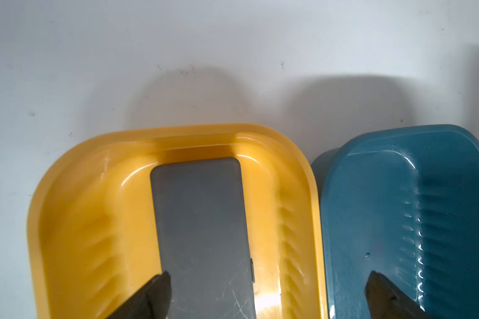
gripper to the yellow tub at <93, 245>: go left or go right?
Left
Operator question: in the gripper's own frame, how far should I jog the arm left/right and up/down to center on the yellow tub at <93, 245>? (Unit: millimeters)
126 mm left; 29 mm down
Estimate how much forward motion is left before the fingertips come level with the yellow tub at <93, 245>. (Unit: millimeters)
47 mm
